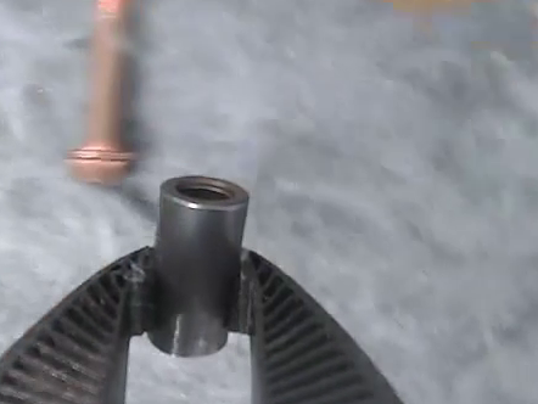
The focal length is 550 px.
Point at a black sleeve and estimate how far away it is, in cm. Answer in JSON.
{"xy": [199, 237], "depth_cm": 10.9}
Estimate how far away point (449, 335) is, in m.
0.18
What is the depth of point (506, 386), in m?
0.18
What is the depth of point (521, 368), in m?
0.18
